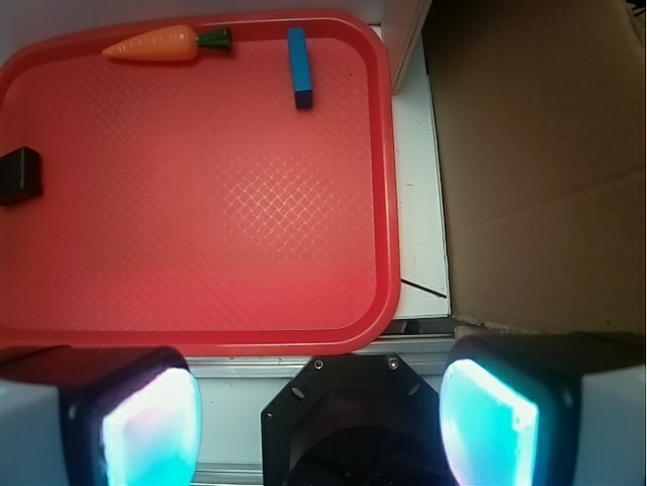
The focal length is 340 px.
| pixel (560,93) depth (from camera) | 14.4 cm |
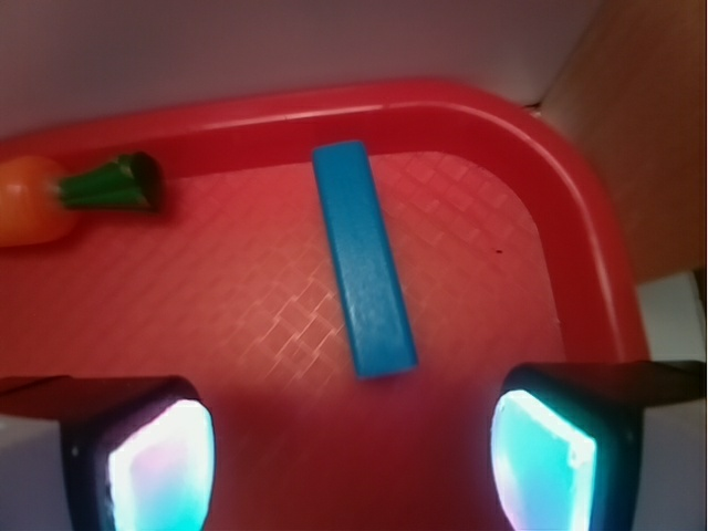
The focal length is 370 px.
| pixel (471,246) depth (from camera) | 12.1 cm |
